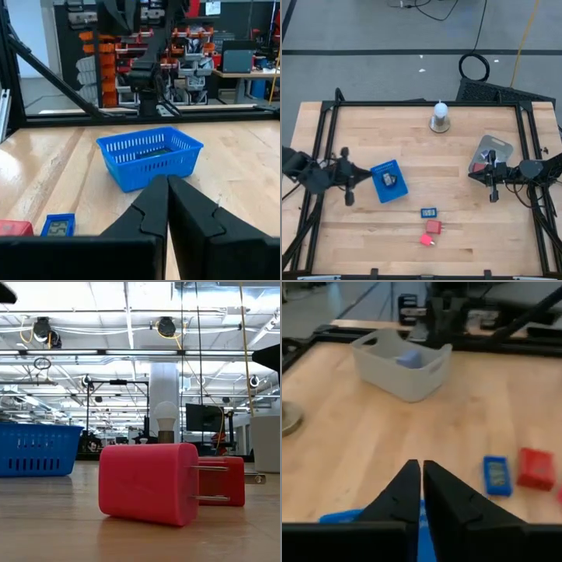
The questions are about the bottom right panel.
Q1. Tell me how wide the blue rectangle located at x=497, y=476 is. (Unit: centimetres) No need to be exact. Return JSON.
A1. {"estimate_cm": 4}

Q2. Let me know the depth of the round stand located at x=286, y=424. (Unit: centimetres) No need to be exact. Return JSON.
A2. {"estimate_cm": 46}

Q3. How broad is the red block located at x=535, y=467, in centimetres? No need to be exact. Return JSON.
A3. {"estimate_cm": 5}

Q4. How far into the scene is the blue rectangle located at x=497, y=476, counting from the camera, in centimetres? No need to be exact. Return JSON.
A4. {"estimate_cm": 37}

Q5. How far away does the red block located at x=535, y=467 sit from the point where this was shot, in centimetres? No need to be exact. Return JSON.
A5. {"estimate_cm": 36}

